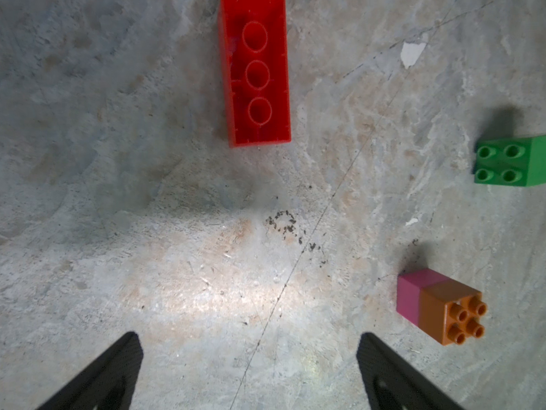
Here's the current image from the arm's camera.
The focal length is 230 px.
The lateral shift required before the jaws line up with the green brick is 189 millimetres right.
The remaining forward travel before the fingers are even with the green brick is 98 millimetres.
